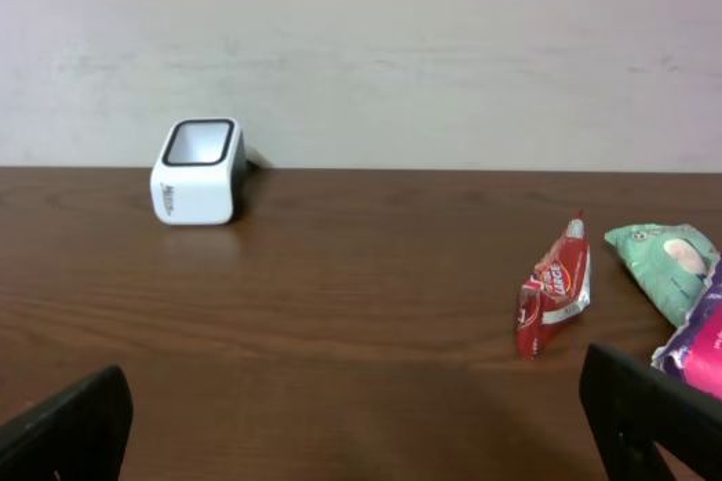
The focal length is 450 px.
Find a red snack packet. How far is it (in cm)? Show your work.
Position in the image: (554, 295)
Edges: (534, 272), (581, 309)
Span in pixels = √((581 − 534)² + (309 − 272)²) = 60 px
Actual span ≈ 4.7 cm
Depth = focal length × actual span / span in pixels = 450 × 4.7 / 60 = 35.2 cm
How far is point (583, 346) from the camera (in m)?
0.33
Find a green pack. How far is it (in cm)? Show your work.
Position in the image: (670, 255)
Edges: (638, 283), (701, 234)
Span in pixels = √((701 − 638)² + (283 − 234)²) = 80 px
Actual span ≈ 6.7 cm
Depth = focal length × actual span / span in pixels = 450 × 6.7 / 80 = 37.7 cm
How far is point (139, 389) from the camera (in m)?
0.30
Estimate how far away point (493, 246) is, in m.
0.44
